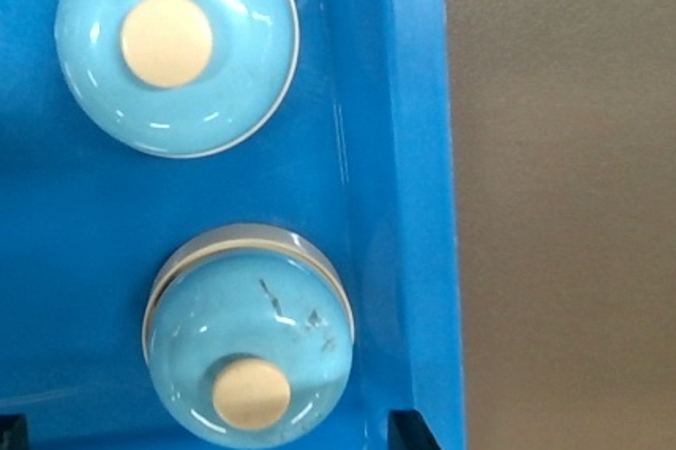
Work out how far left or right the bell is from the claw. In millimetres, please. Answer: 11 millimeters to the right
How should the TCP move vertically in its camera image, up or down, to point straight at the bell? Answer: up
